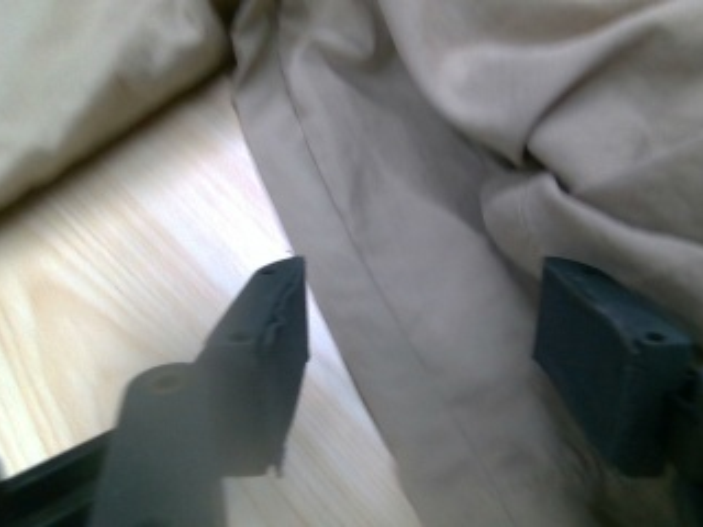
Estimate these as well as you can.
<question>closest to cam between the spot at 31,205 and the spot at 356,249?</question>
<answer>the spot at 356,249</answer>
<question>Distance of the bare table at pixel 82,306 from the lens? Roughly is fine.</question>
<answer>6 inches</answer>
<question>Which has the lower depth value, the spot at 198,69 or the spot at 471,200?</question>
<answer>the spot at 471,200</answer>
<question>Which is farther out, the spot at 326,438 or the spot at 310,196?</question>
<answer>the spot at 310,196</answer>
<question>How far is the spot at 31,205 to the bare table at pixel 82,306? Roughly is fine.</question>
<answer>2 inches</answer>
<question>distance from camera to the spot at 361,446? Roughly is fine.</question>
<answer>4 inches</answer>
